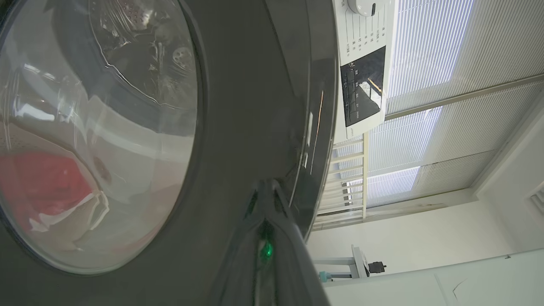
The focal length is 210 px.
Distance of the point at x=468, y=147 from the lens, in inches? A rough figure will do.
approx. 67 inches
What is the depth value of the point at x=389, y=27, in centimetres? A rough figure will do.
approx. 30 centimetres
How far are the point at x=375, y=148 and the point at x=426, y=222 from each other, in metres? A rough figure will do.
approx. 1.10 metres
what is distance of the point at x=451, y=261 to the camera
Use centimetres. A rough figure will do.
approx. 178 centimetres
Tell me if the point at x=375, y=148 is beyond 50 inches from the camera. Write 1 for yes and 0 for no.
1
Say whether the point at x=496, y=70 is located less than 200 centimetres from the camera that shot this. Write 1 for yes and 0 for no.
1
